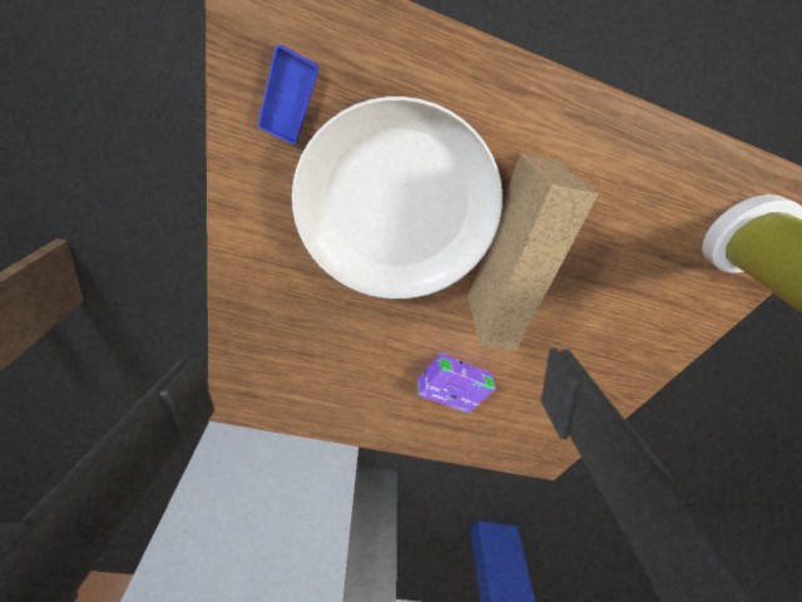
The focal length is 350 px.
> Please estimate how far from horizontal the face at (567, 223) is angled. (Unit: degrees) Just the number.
0
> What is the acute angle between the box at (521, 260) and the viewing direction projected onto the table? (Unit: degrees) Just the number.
10
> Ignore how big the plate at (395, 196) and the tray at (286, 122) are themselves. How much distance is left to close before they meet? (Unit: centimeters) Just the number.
1.7
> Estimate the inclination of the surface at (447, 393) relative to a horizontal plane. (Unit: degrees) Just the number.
0
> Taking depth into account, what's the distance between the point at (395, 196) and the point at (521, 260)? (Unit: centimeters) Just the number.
15.2
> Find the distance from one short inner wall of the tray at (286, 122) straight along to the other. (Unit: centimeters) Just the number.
6.9
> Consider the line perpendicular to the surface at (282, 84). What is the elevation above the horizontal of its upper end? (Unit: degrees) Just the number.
90
